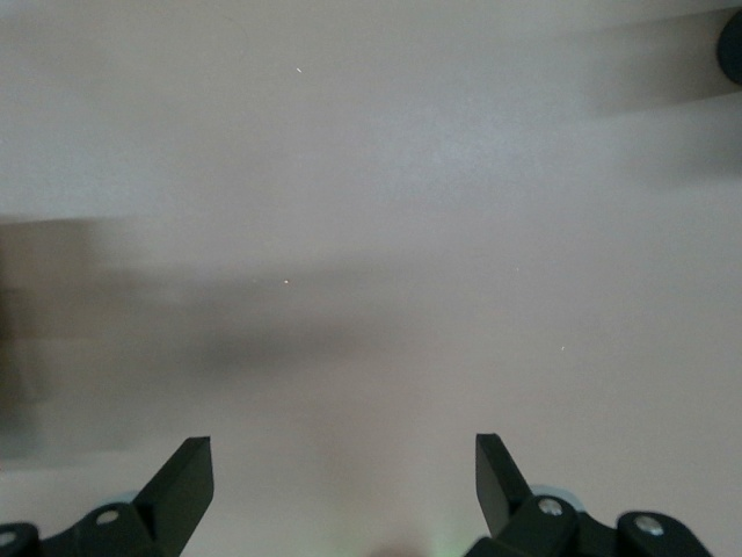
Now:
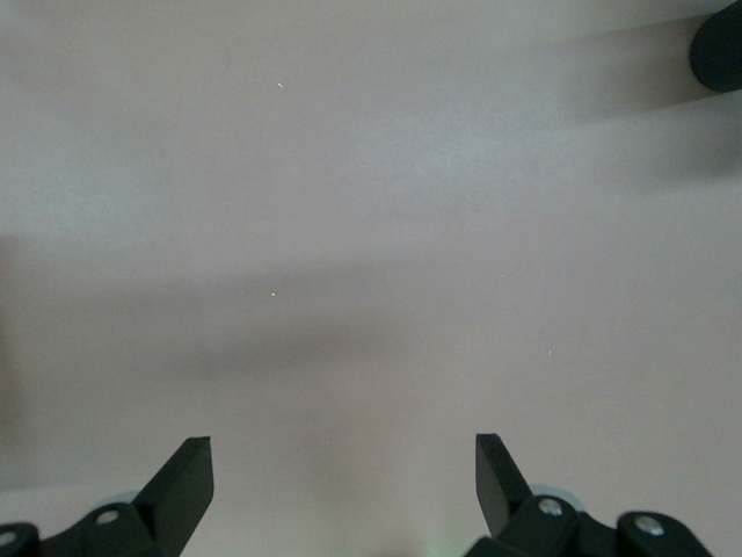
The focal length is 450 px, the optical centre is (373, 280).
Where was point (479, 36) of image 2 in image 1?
[502, 25]
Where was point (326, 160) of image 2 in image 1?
[343, 148]
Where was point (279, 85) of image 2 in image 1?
[298, 70]
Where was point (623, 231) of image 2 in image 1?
[642, 227]
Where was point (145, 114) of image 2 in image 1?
[162, 96]
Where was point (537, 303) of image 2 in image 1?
[552, 298]
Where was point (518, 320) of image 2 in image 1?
[533, 315]
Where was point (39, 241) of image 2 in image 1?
[52, 223]
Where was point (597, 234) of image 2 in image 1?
[616, 230]
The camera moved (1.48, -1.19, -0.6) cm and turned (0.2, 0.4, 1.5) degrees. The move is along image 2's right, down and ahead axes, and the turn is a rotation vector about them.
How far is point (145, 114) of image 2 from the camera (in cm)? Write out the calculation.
In image 1: (162, 96)
Lens distortion: small
With the camera's turn undone = (162, 96) rotated by (-0.2, -0.4, -1.5) degrees = (154, 103)
Disparity in y = 103 - 114 = -11 px
Pixels from centre = 103 - 280 = -177 px
Depth = (focal length * move down - pixels from centre * move ahead) / disparity = (450 * (-1.19) - (-177) * (-0.6)) / (-11) = (-535.5 - 106.2) / (-11) = -641.7 / (-11) = 58.3 cm
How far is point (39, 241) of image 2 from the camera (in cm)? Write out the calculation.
In image 1: (52, 223)
Lens distortion: small
With the camera's turn undone = (52, 223) rotated by (-0.2, -0.4, -1.5) degrees = (46, 233)
Disparity in y = 233 - 241 = -8 px, too small to triangulate
Estimated depth ≈ 62.2 cm
